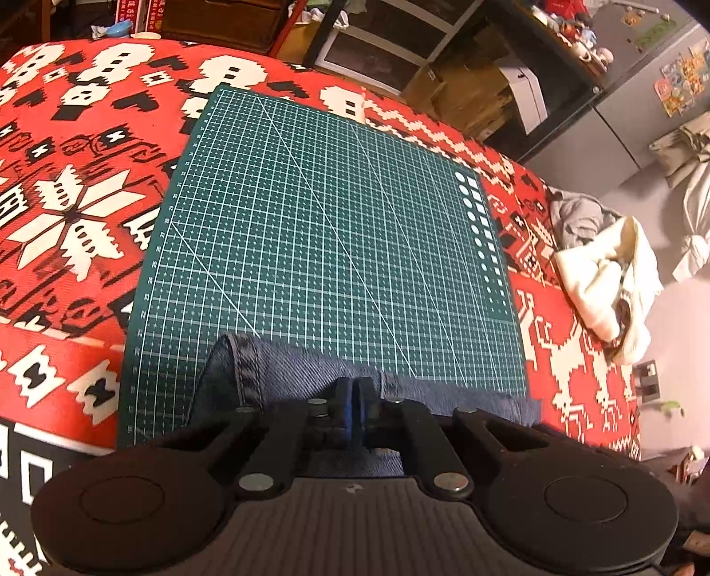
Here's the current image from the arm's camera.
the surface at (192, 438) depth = 7.6 cm
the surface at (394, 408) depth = 10.7 cm
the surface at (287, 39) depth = 85.6 cm
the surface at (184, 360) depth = 15.4 cm
